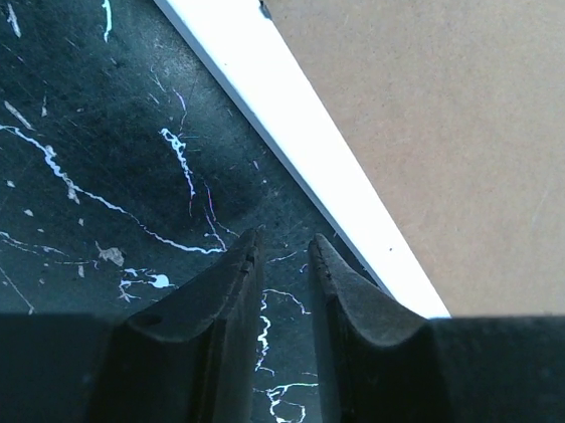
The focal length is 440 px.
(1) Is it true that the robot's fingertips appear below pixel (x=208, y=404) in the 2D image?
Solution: No.
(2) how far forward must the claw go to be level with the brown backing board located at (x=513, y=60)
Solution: Approximately 3.3 inches.
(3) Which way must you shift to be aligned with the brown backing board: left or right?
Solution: Right.
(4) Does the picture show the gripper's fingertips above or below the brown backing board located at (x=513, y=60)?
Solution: Below.
